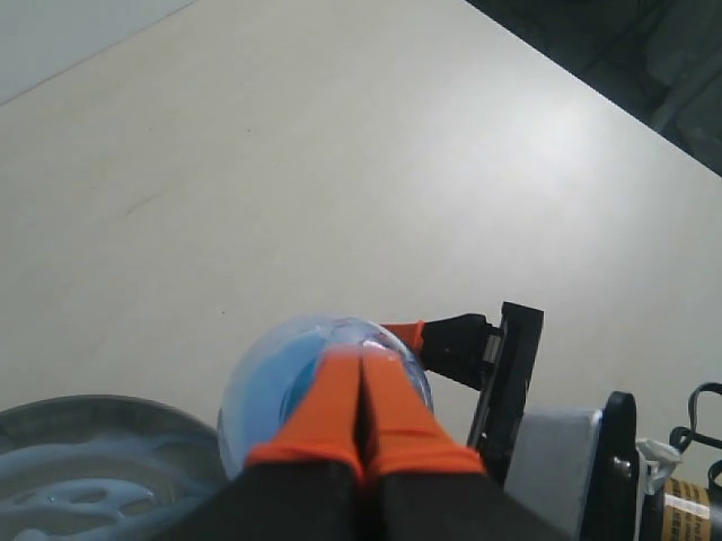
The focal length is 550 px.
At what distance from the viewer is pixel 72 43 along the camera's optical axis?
462mm

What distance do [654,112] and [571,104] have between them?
1149 mm

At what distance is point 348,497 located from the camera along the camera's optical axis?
0.222 ft

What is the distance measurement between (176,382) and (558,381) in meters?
0.291

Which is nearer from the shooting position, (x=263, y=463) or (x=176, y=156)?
(x=263, y=463)

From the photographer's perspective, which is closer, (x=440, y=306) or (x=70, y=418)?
(x=70, y=418)

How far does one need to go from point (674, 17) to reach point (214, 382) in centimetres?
169.3

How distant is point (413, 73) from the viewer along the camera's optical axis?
583 mm

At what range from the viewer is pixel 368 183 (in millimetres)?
496

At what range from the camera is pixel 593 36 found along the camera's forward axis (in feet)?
5.876

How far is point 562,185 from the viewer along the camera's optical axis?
0.556 metres

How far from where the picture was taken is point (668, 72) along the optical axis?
1609 mm

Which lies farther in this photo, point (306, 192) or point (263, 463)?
point (306, 192)

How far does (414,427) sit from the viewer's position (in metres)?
0.087

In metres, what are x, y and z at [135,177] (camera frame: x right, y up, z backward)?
(-0.176, 0.053, -0.441)

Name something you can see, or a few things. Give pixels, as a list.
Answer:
- bottle (265, 384)

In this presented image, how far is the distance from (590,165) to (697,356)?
21.0 cm

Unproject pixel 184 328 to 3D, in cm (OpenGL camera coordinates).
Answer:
(-12.2, -5.8, -39.1)
